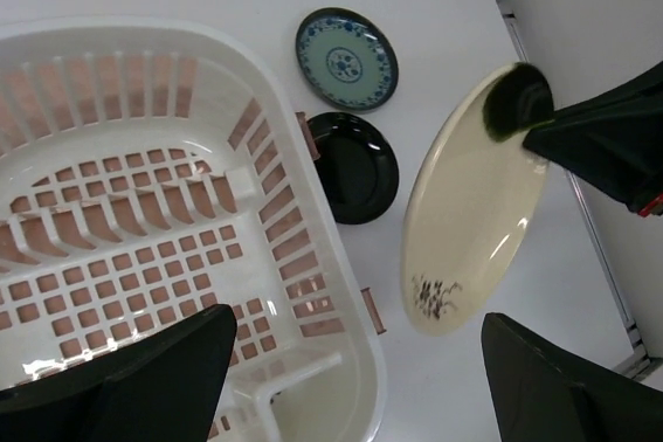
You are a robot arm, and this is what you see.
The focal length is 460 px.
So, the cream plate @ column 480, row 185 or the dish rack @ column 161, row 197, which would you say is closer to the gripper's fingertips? The cream plate
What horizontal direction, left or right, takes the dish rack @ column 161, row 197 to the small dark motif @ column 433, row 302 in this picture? Right
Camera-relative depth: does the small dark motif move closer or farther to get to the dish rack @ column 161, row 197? Farther
